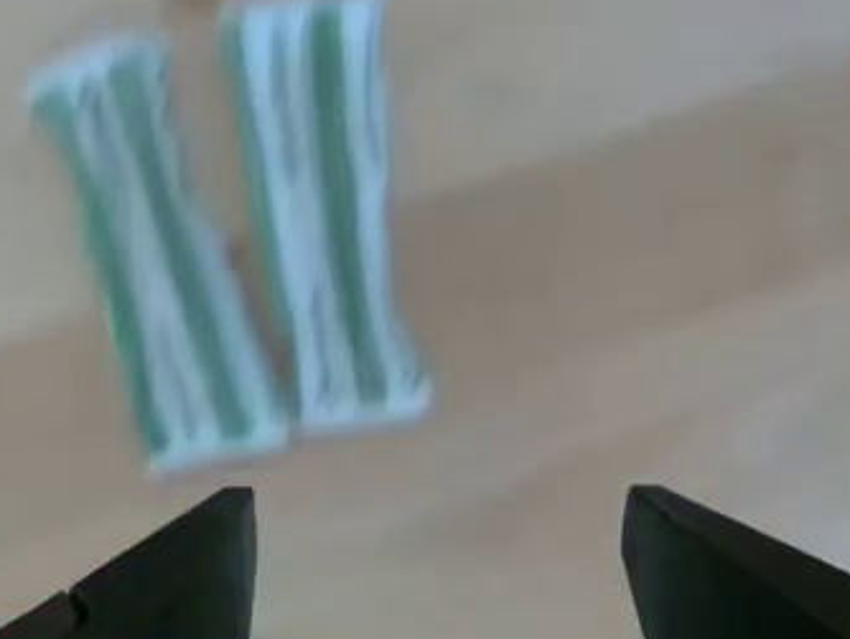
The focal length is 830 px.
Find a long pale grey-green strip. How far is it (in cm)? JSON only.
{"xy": [131, 77], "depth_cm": 15.3}
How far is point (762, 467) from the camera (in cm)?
20.8
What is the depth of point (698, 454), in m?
0.204
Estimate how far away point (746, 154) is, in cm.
17.3
